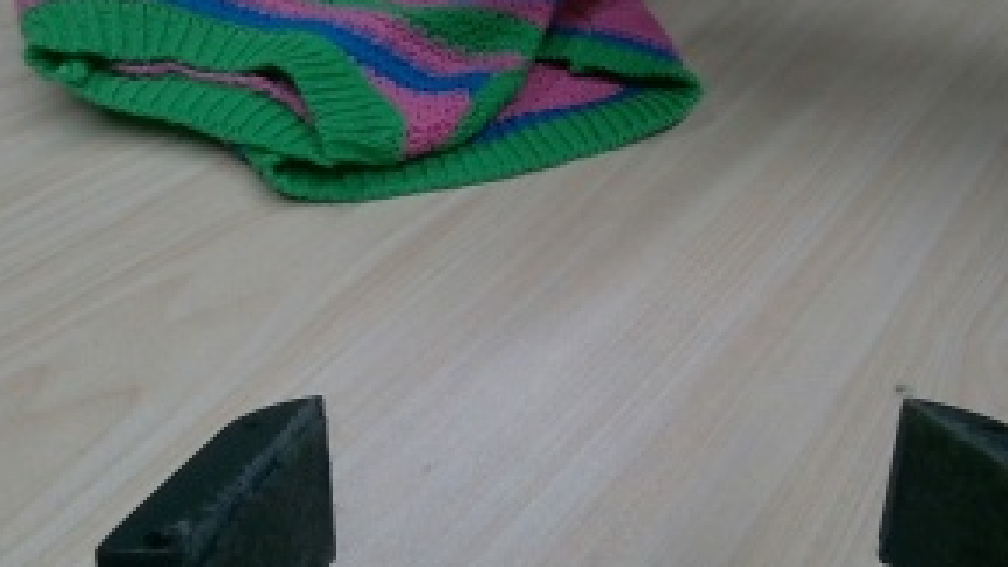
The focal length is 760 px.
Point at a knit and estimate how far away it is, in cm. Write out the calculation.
Location: (362, 64)
Edges: (71, 89), (698, 89)
Size in the image = 698 − 71 = 627 px
Physical size ≈ 19.5 cm
Depth = focal length × physical size / size in the image = 760 × 19.5 / 627 = 23.6 cm
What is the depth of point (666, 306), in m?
0.20
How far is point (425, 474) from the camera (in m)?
0.17
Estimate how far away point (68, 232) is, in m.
0.20
